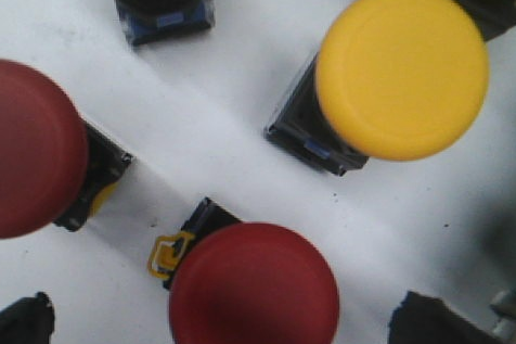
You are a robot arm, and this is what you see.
If you push the yellow button at <402, 71> toward the centre of the photo, on which side of it are you, right or left? Answer: Right
If someone blew on the yellow button at <402, 71> from the side facing the middle of the photo, which way would it drift in the image, right or left? Answer: Right
